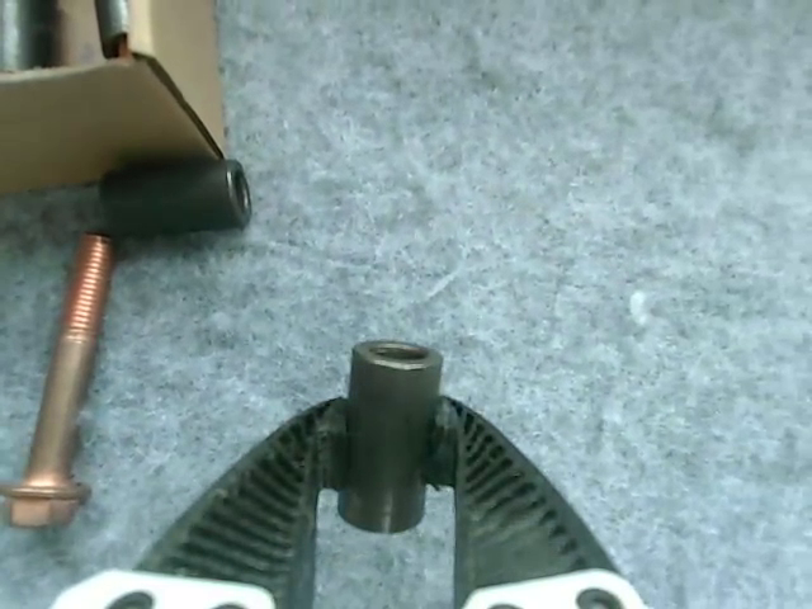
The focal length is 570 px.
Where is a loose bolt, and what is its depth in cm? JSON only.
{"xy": [62, 382], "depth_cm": 14.5}
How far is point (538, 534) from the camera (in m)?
0.086
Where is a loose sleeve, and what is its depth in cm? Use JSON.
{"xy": [175, 196], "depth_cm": 14.8}
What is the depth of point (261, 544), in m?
0.083
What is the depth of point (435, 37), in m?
0.174
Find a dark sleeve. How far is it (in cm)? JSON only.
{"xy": [391, 425], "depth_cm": 11.0}
